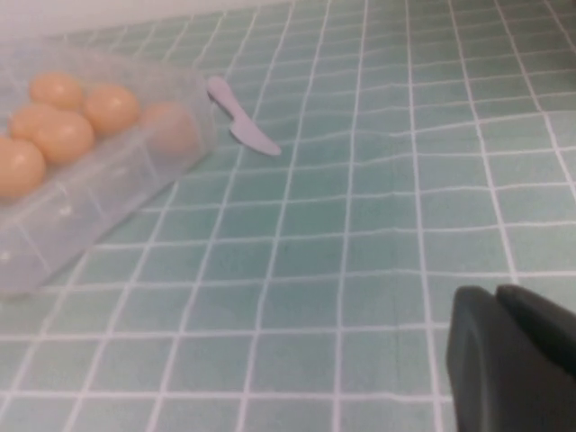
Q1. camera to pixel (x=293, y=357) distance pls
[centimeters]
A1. 29.1 centimeters.

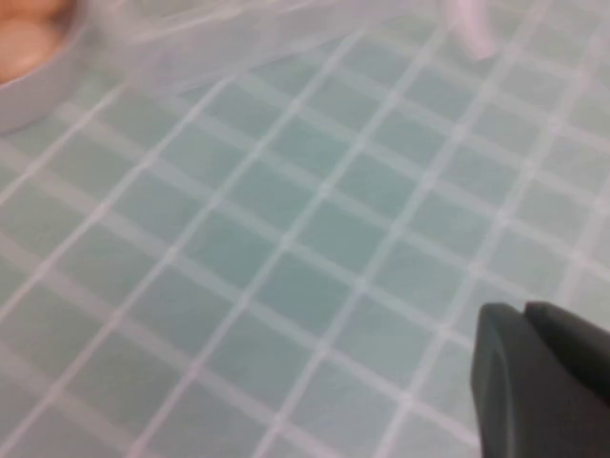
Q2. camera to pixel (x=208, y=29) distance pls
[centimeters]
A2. 30.8 centimeters.

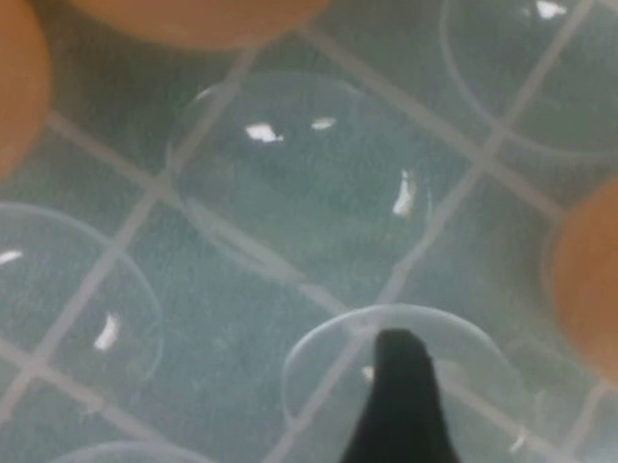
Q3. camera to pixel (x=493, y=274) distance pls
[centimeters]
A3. 17.2 centimeters.

